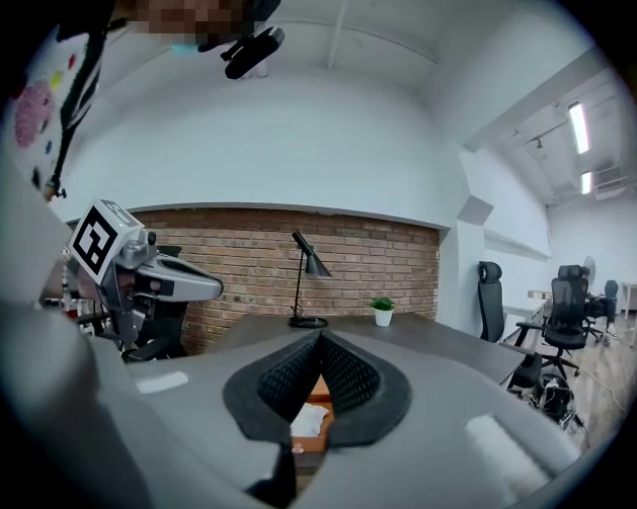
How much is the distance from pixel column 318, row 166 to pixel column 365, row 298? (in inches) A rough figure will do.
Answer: 36 in
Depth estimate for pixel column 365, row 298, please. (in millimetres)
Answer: 999 mm
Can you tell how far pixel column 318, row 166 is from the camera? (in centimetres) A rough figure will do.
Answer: 88 cm
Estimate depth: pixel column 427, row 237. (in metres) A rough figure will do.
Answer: 1.09 m
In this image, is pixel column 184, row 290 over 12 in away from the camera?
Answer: No
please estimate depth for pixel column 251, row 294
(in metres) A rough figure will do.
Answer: 0.92 m
